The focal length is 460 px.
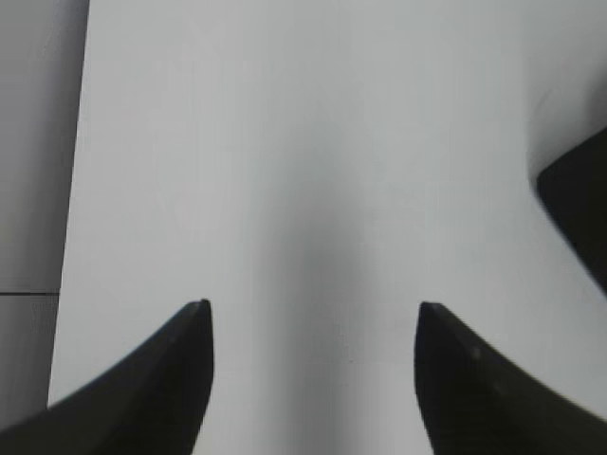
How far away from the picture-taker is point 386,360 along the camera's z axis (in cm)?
32.6

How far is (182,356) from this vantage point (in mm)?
95

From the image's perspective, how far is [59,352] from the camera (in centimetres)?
37.3

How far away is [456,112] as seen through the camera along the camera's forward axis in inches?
14.04

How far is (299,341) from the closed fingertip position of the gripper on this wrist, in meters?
0.228

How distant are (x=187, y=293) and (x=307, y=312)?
3.81 inches

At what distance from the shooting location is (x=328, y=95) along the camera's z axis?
380 millimetres

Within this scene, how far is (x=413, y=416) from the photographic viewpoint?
0.315m

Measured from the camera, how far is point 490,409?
7.5 cm

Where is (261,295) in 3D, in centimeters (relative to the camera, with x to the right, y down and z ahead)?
(-3.4, 6.1, 35.3)

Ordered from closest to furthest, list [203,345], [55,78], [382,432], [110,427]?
[110,427] < [203,345] < [382,432] < [55,78]

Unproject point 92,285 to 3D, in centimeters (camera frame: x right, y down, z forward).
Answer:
(-17.4, 5.8, 38.1)

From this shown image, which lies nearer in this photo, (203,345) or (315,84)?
(203,345)

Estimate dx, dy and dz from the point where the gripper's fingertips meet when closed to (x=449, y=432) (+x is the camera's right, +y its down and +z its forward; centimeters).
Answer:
(2.7, 1.2, -2.4)

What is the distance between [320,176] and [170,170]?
12.8cm

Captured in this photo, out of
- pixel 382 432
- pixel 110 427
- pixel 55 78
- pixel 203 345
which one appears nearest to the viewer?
pixel 110 427

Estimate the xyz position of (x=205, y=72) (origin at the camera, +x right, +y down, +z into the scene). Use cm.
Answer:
(-8.8, -12.4, 40.7)

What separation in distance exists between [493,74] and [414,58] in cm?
6.1

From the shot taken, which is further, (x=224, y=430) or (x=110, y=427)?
(x=224, y=430)

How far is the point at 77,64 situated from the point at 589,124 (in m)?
0.443

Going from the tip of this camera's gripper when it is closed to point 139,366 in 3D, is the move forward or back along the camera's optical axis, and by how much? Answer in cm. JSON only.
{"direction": "back", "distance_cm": 3.4}

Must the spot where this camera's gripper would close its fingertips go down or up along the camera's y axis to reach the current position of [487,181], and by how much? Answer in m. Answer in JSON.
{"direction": "up", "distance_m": 0.056}

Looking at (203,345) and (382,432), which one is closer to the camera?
(203,345)

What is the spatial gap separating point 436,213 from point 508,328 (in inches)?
3.59

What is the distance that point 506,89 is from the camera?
35.4cm

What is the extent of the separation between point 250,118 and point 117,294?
0.588 feet

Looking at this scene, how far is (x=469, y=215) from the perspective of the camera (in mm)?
337
